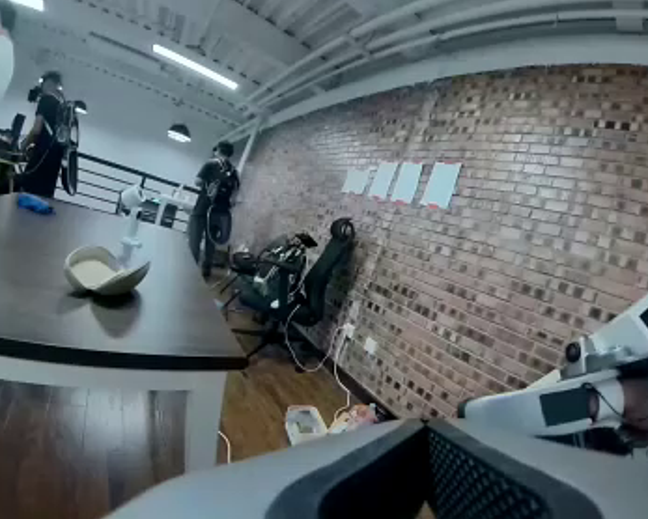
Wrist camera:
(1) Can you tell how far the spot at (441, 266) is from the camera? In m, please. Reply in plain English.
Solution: The photo places the spot at (441, 266) at a depth of 1.45 meters.
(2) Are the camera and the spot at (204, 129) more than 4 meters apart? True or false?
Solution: True
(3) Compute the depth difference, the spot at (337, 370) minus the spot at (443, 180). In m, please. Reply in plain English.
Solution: The depth gap between the spot at (443, 180) and the farther spot at (337, 370) is 0.41 meters.
